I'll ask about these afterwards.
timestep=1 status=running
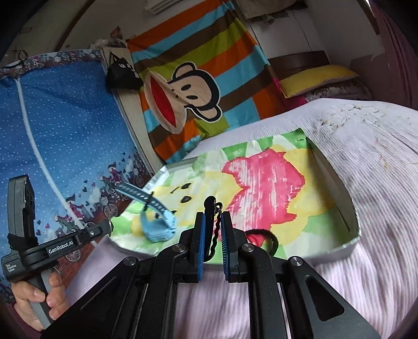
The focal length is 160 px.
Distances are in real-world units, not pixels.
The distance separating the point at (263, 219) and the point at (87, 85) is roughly 51.9 in.
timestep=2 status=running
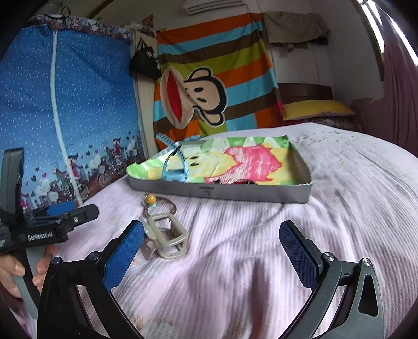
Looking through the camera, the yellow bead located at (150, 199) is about 10.1 in away.
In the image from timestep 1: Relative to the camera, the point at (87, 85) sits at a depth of 30.1 in.
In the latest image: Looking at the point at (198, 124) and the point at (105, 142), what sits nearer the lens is the point at (105, 142).
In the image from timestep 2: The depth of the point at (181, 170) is 13.2 in.
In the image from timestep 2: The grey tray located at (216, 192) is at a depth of 9.9 in.
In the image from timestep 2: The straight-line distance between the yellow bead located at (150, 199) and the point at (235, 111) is 56.5 in.
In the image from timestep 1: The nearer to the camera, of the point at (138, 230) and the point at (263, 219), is the point at (263, 219).
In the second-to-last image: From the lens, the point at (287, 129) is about 13.7 in away.
